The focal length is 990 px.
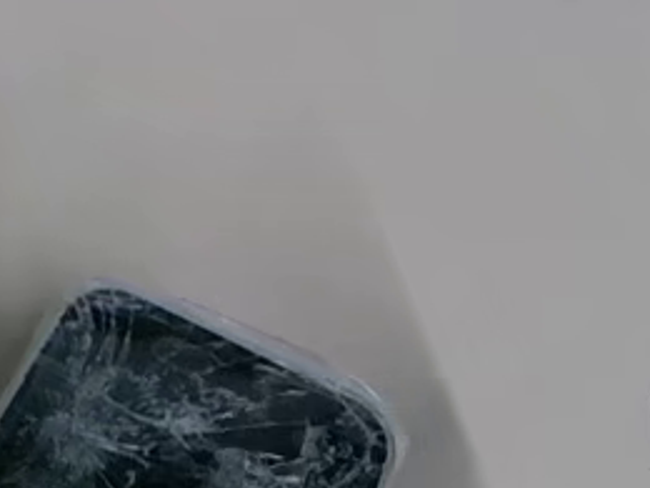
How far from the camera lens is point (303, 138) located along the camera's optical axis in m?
0.166

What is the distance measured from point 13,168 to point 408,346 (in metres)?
0.064

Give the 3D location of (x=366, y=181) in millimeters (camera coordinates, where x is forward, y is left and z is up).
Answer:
(164, -6, 10)

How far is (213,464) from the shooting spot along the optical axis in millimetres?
106

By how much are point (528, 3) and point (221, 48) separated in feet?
0.221

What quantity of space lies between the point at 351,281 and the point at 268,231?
1.5cm

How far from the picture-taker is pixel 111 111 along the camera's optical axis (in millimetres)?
158

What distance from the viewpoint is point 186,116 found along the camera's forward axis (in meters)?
0.162

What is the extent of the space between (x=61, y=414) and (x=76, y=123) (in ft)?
0.209

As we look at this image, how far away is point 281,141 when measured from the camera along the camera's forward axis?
0.164m

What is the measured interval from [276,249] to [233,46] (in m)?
0.044

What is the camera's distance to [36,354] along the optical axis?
10.9cm

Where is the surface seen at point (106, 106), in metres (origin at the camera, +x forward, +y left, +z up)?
(0.159, 0.035, 0.022)

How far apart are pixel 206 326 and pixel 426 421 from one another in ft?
0.119

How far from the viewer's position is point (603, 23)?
0.209 metres

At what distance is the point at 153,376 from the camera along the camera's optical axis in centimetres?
11.1

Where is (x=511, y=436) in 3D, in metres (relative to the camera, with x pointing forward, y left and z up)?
(0.139, -0.025, -0.027)

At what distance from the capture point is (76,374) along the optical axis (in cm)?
10.8
